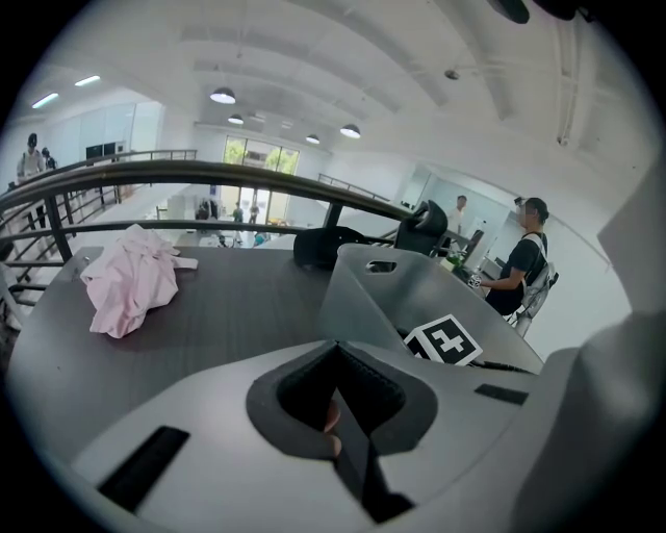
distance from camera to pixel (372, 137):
13.4 feet.
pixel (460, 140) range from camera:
7.5 feet.
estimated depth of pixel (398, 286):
1.0 feet.
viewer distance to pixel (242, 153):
15.7 feet.
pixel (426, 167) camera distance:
13.3 feet.
